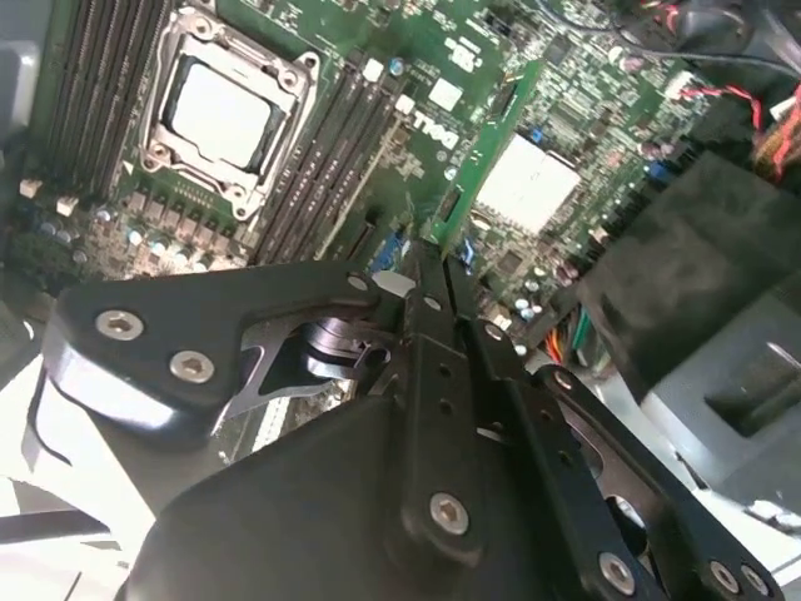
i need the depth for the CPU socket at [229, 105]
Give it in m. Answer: About 0.254 m.
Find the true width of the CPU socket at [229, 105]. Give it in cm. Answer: Somewhere near 7.5 cm.
